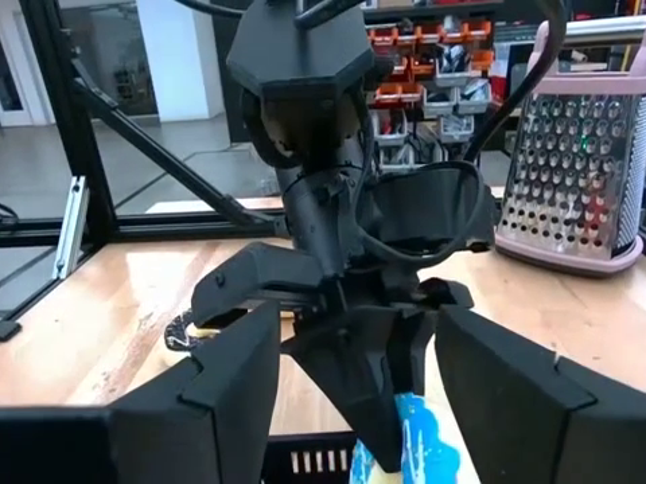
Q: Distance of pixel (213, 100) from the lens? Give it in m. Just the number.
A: 5.13
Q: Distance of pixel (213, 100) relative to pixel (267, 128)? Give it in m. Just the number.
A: 5.33
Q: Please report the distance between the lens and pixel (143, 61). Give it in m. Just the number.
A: 4.98
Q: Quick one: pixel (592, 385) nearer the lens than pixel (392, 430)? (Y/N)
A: Y.
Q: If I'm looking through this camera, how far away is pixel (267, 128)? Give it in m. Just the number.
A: 0.22
